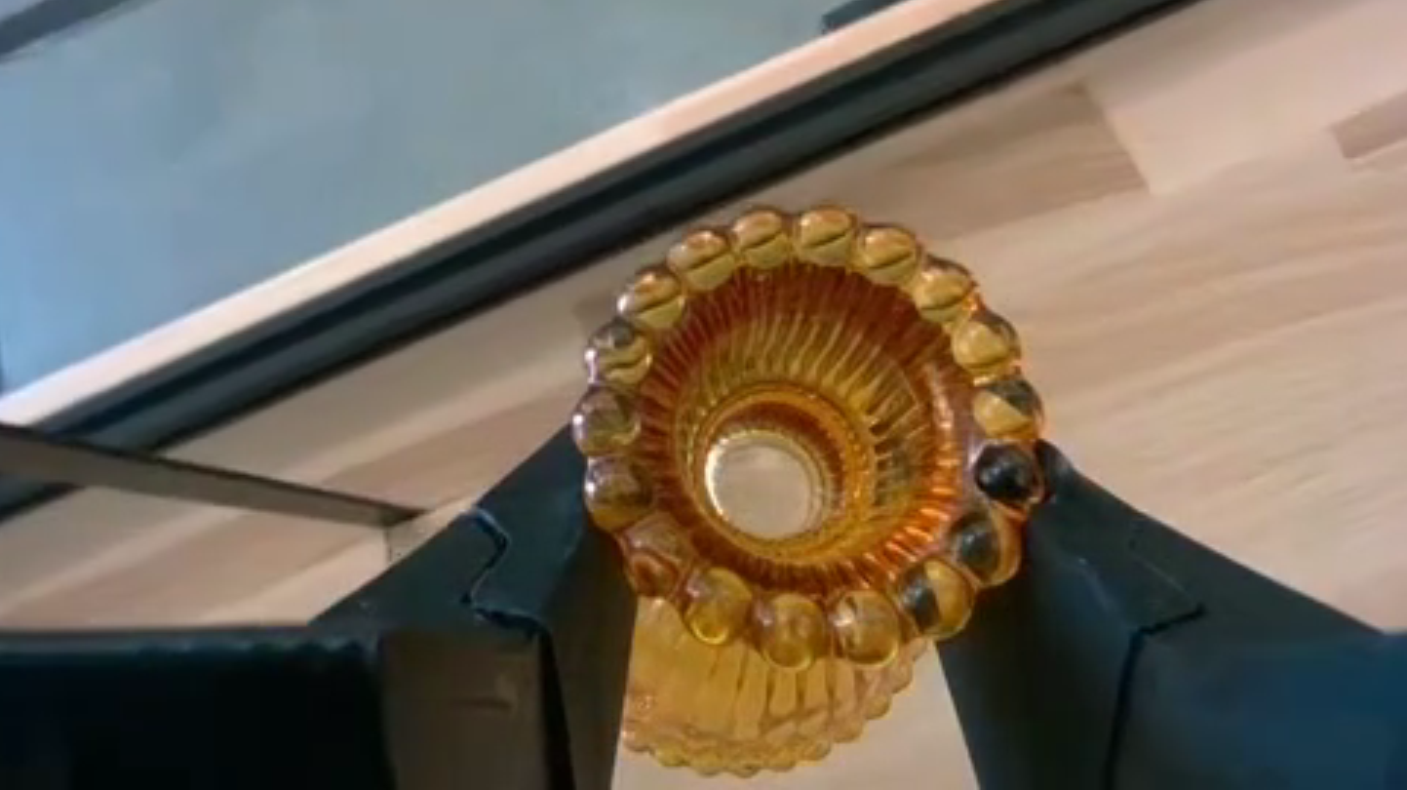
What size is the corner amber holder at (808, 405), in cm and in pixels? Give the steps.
Real size ≈ 5.2 cm
Edges: (771, 209), (859, 731)
Size in pixels = sqrt((859 - 771)^2 + (731 - 209)^2) = 529 px
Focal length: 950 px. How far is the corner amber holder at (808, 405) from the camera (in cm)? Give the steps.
Distance = focal length * real size / size in pixels = 950 * 5.2 / 529 = 9.3 cm
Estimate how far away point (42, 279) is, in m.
1.334
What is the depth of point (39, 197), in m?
1.384
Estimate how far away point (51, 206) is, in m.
1.374
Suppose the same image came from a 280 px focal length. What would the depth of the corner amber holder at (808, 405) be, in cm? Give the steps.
Distance = focal length * real size / size in pixels = 280 * 5.2 / 529 = 2.8 cm
